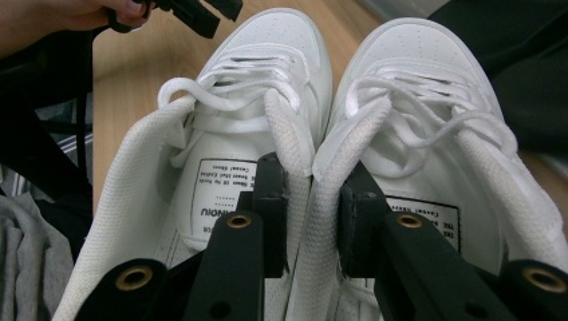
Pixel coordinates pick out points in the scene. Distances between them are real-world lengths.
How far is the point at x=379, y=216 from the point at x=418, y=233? My estimate is 1.1 centimetres.
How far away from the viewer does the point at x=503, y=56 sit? That's 23.9 centimetres.
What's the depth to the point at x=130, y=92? It's about 36.9 centimetres away.
